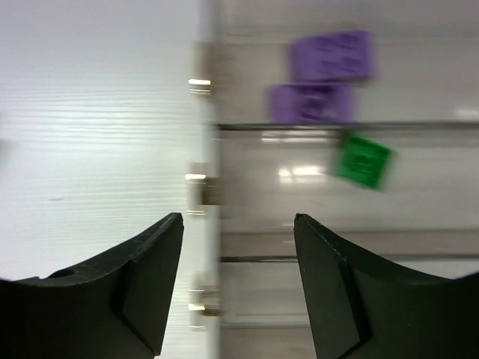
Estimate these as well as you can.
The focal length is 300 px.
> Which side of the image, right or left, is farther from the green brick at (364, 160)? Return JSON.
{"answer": "left"}
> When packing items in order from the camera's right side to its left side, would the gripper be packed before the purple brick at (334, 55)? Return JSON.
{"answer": "no"}
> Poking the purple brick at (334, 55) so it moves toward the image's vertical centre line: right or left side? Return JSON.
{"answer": "right"}
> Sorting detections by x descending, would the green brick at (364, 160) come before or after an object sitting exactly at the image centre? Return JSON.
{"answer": "before"}
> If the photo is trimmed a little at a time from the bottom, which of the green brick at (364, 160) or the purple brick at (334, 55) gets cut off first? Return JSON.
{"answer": "the green brick"}
